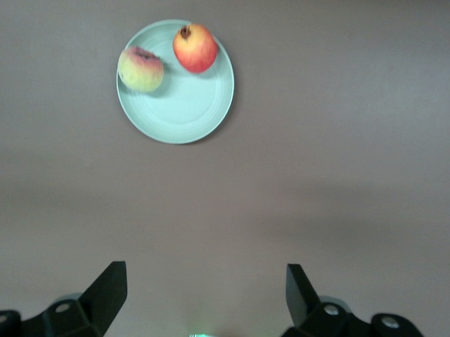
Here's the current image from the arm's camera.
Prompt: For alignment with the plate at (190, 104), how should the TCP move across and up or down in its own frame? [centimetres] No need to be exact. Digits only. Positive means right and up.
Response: (-6, 14)

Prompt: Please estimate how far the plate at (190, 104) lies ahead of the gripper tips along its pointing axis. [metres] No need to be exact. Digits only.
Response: 0.40

